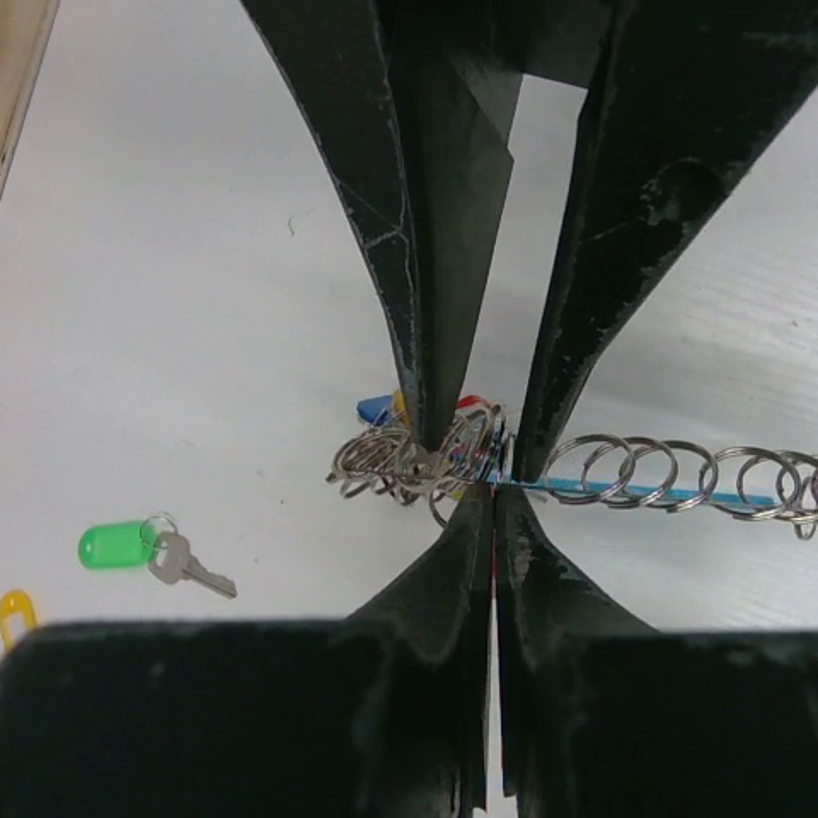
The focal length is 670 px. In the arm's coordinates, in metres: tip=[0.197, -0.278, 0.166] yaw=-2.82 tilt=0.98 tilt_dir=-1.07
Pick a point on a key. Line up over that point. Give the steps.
Key: at (174, 563)
Going straight down, the gripper lands at: (583, 477)
Gap right in the image: about -0.208 m
Gap up in the image: about -0.043 m
Image right, in the arm's axes = (cos(yaw), sin(yaw)) = (cos(-2.82), sin(-2.82)) = (-0.949, -0.316)
Image up, in the arm's axes = (-sin(yaw), cos(yaw)) = (0.316, -0.949)
Move = gap right * image right + gap up * image up = -0.208 * (-0.949, -0.316) + (-0.043) * (0.316, -0.949) = (0.184, 0.107) m
Target = tip + move = (0.197, -0.278) + (0.184, 0.107) = (0.381, -0.171) m
Length of the move = sqrt(0.184^2 + 0.107^2) = 0.213 m
Lined up to begin with (within 0.02 m)? 0.213 >= 0.02, so no
